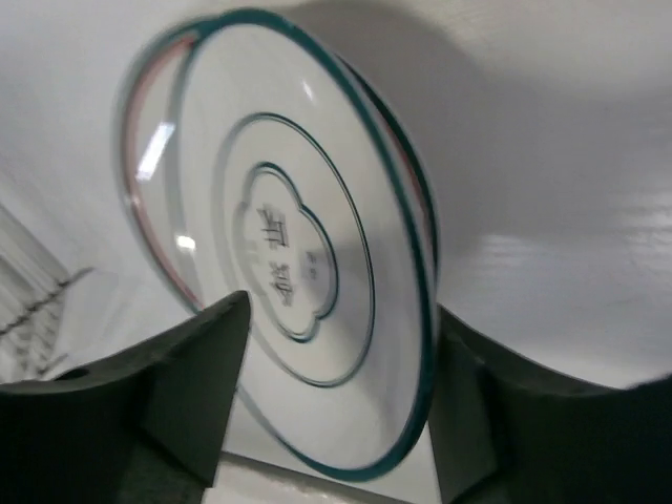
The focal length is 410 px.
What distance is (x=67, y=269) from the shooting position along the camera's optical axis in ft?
1.082

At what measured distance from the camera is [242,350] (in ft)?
0.471

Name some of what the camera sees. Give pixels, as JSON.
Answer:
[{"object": "red-rim plate", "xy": [135, 179]}]

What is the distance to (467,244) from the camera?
0.547ft

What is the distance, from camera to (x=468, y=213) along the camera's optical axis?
0.527ft

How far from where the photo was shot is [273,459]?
333 mm

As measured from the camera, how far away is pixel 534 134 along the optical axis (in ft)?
0.451

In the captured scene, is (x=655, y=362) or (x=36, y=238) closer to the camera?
(x=655, y=362)

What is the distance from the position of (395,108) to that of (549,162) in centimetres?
5.8

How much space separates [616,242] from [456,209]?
0.056m

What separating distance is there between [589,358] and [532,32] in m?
0.126

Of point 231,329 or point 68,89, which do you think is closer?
point 231,329

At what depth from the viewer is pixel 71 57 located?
0.732 ft

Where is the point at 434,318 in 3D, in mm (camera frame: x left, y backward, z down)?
(-27, -117, 20)

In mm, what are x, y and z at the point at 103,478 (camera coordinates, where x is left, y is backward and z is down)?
(39, -68, 38)

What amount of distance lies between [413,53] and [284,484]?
33.4 cm

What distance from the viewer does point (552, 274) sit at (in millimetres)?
157

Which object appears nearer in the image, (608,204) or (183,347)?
(183,347)
